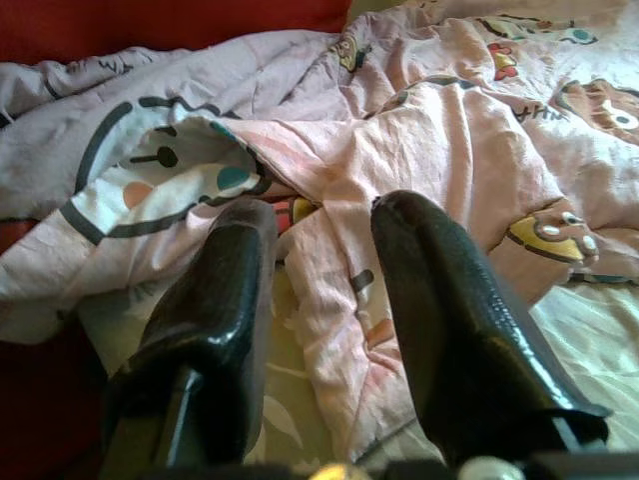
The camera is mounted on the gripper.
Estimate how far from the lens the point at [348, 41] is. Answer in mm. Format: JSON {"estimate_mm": 653}
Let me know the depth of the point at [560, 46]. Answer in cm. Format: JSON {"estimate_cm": 74.1}
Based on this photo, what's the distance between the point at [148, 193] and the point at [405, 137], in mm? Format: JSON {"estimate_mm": 222}
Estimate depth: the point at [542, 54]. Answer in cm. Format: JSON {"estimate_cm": 71.0}
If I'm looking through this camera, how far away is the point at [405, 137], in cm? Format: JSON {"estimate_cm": 34.3}
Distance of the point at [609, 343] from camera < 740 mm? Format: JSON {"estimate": true}
